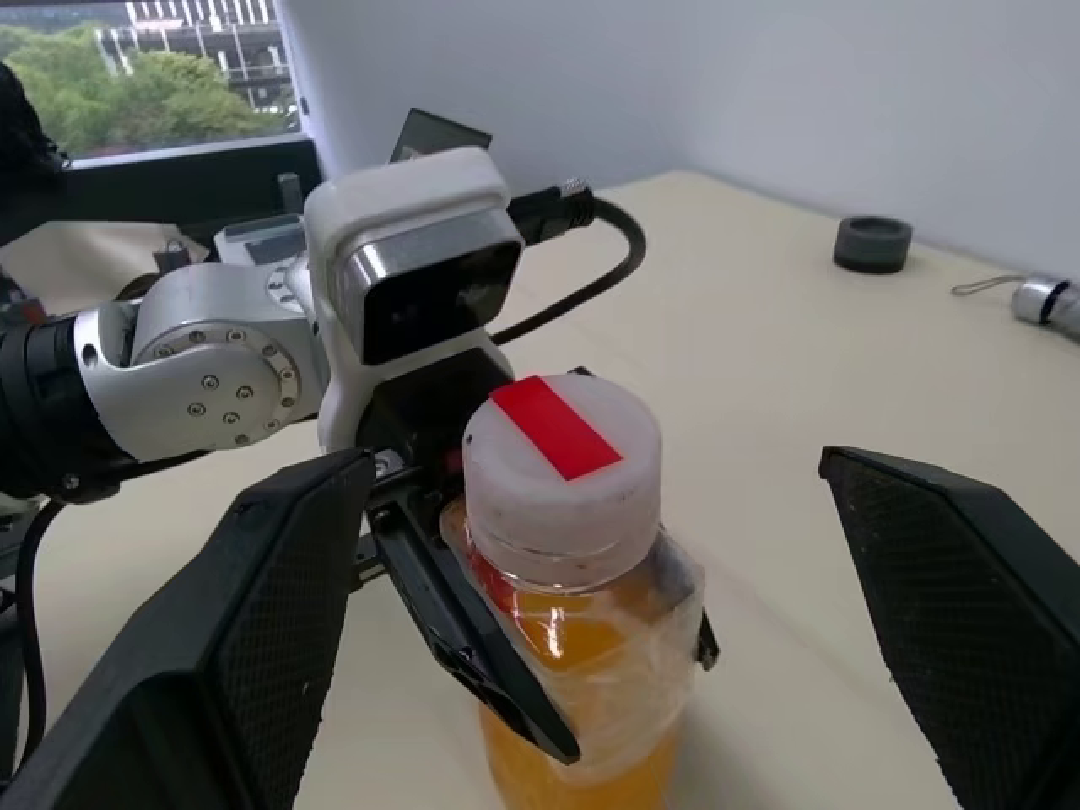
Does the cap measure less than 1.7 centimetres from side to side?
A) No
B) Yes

A) No

